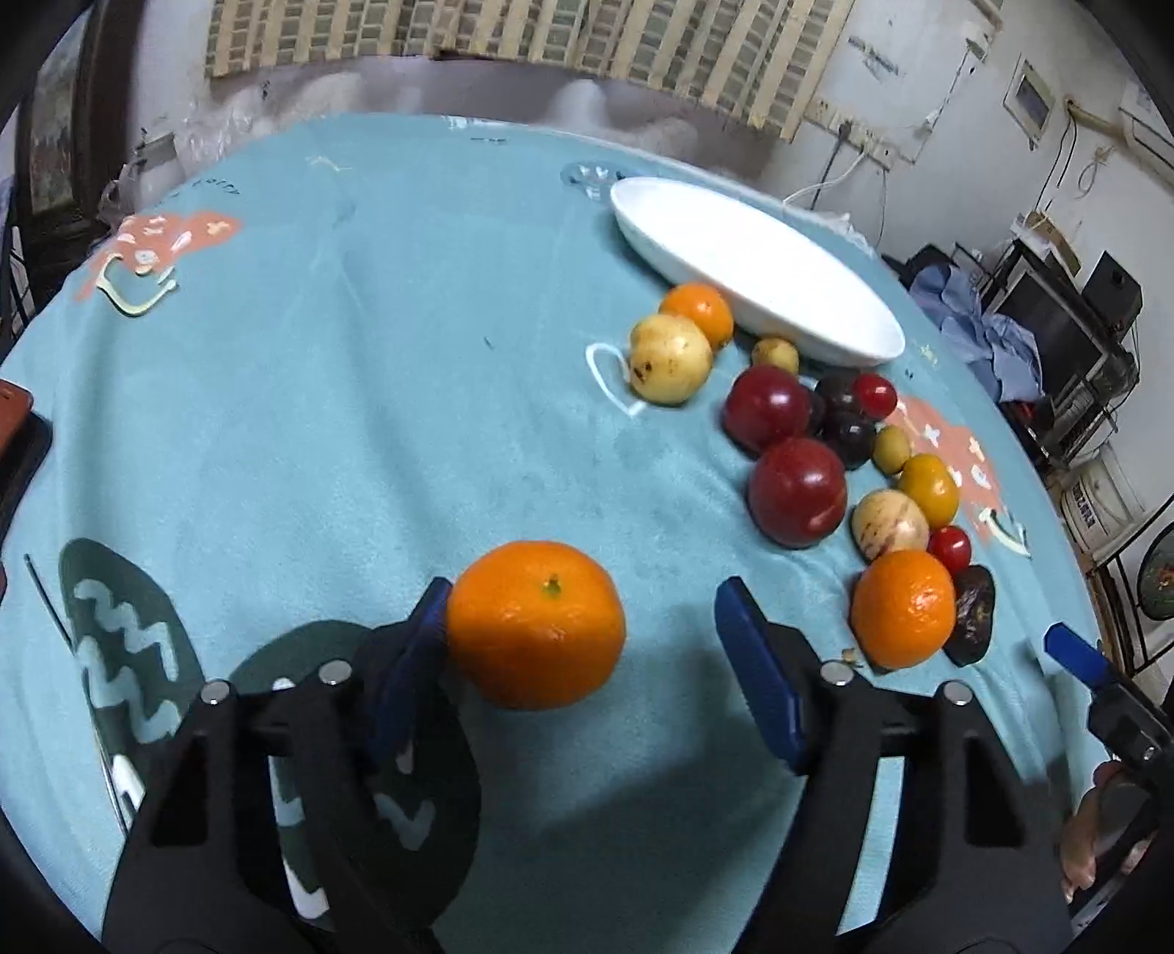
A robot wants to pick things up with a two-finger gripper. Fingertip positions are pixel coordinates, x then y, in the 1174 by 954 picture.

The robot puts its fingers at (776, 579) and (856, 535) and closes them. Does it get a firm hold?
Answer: No

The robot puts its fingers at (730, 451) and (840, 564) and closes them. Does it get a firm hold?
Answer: Yes

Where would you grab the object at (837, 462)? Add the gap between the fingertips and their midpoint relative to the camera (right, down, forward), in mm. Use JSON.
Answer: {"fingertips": [[730, 452], [840, 564]], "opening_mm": 63, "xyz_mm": [78, 16, 163]}

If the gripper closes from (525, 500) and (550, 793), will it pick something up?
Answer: Yes

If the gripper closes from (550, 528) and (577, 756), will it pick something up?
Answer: Yes

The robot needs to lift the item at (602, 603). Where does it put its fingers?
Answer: [[414, 549], [634, 702]]

